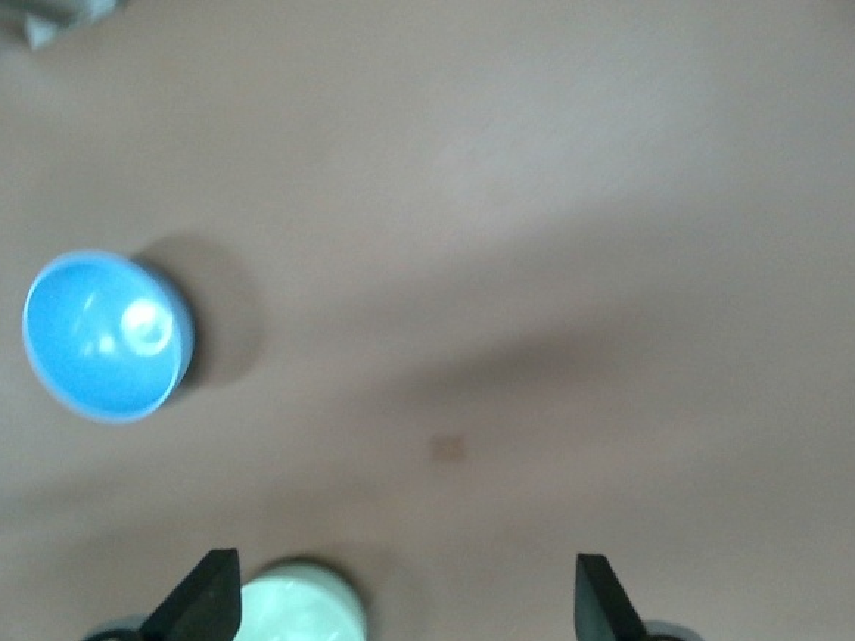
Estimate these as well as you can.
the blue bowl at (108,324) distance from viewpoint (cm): 48.9
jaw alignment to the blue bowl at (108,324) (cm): left: 28.1 / up: 4.8
